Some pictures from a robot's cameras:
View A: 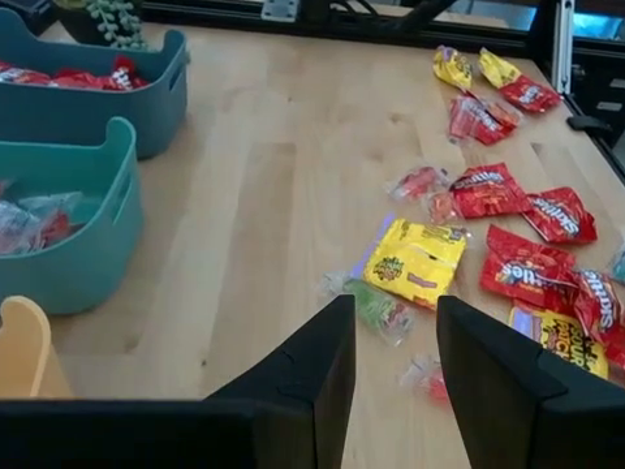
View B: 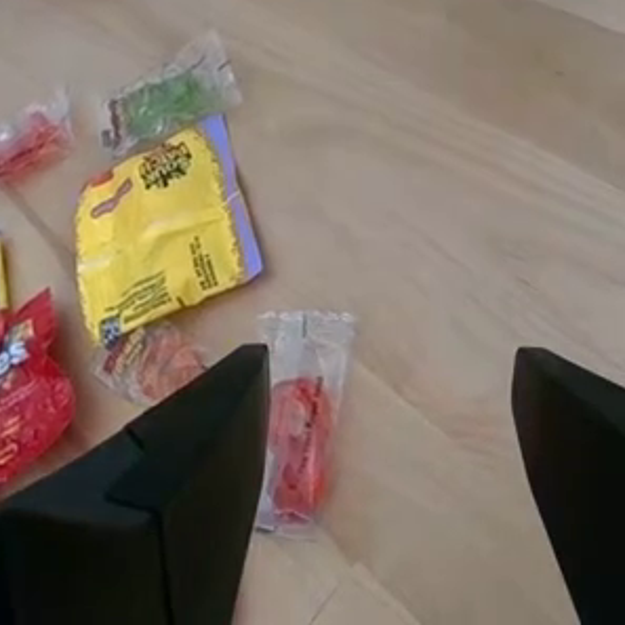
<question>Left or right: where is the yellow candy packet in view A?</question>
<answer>Right.</answer>
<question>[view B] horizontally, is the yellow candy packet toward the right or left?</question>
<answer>Left.</answer>
